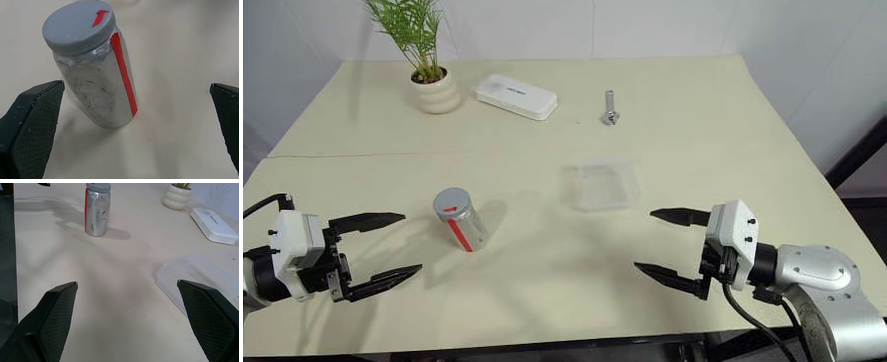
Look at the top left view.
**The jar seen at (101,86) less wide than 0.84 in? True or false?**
false

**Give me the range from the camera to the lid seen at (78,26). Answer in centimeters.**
13 cm

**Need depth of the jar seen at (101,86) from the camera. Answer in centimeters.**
15 cm

